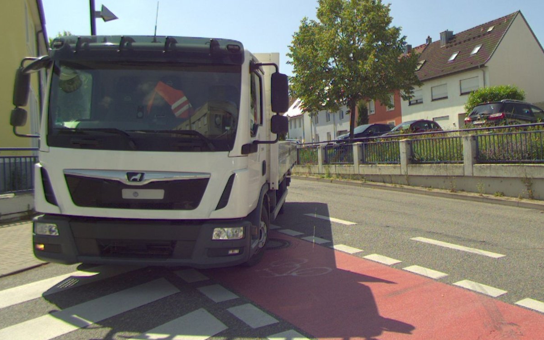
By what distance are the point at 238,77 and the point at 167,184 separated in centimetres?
198

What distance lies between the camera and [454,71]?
39.2 m

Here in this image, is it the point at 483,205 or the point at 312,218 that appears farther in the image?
the point at 483,205

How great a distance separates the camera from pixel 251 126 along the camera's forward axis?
4.69m

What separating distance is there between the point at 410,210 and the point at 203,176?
246 inches

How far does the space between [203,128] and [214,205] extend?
1071 mm

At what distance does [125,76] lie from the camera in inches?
244

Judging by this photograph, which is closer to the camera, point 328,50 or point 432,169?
point 432,169

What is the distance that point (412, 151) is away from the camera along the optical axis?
1455cm

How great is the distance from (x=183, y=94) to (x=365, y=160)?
12073 mm

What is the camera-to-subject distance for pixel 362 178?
53.5 feet

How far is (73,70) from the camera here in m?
4.94

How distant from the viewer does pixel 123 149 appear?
4692 mm

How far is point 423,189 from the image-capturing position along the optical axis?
13547mm

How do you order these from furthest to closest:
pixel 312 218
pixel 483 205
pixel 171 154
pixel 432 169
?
1. pixel 432 169
2. pixel 483 205
3. pixel 312 218
4. pixel 171 154

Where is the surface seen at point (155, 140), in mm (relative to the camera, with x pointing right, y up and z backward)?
(-1216, 299, -4752)

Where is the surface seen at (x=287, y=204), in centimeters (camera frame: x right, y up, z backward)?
(38, -78, -1075)

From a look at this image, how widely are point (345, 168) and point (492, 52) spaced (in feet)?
86.3

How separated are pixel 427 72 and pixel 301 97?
23324mm

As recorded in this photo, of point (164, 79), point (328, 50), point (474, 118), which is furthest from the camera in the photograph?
point (328, 50)

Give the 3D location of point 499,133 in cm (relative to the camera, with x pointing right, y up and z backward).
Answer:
(629, 96, -1189)

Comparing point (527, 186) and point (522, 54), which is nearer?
point (527, 186)

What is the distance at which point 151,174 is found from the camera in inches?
184
